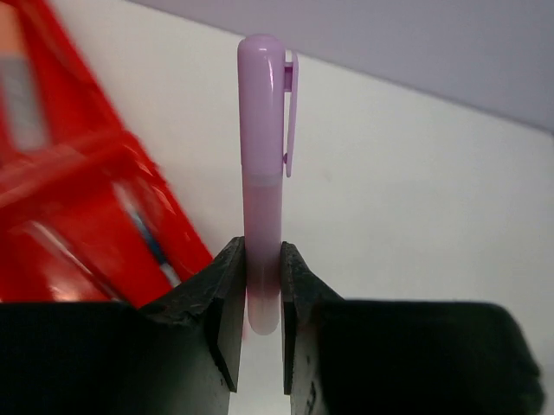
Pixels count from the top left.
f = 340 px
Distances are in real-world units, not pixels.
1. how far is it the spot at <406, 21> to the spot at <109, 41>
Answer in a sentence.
It's about 29.7 centimeters.
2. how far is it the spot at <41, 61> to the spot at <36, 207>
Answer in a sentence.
It's about 12.8 centimeters.
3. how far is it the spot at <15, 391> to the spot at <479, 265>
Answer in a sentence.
It's about 55.1 centimeters.
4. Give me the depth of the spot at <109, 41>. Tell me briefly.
Approximately 30.6 centimeters.
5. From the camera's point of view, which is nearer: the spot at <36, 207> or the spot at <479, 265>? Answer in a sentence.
The spot at <36, 207> is in front.
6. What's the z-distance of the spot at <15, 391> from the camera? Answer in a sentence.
That's 2.9 centimeters.
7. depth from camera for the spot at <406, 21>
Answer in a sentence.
The spot at <406, 21> sits about 35.6 centimeters away.
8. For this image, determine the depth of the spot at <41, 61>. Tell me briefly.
Close to 27.2 centimeters.
